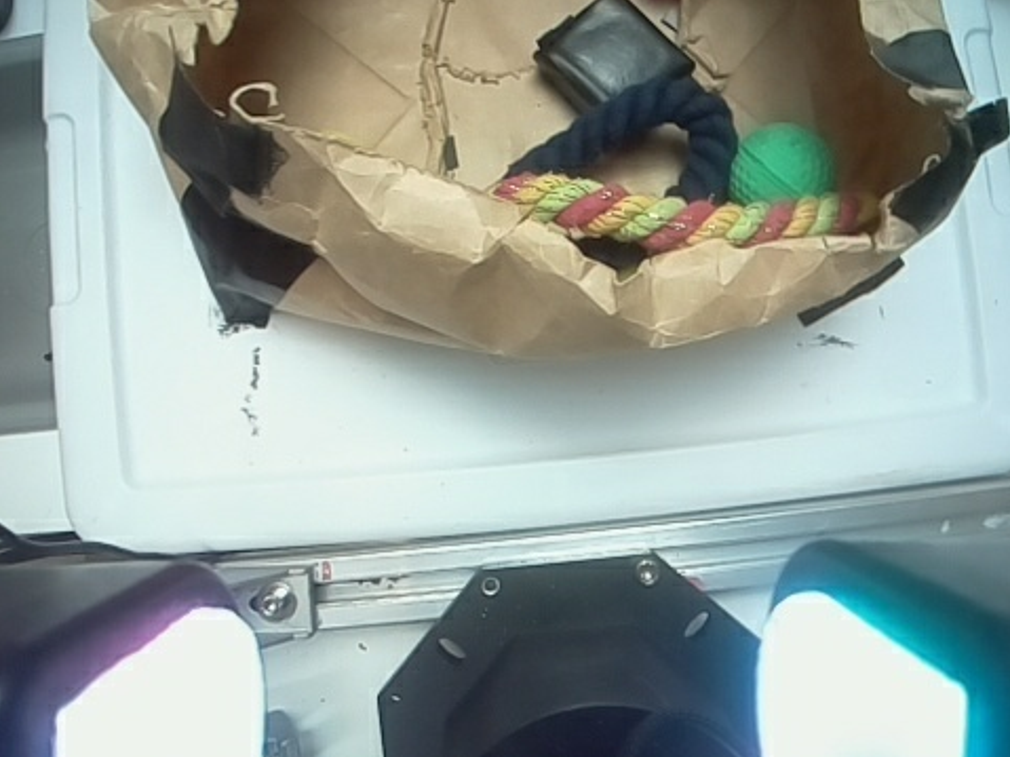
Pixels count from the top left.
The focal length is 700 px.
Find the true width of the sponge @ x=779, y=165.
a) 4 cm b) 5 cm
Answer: a
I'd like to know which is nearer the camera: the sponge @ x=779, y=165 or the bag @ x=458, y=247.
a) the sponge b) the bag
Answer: b
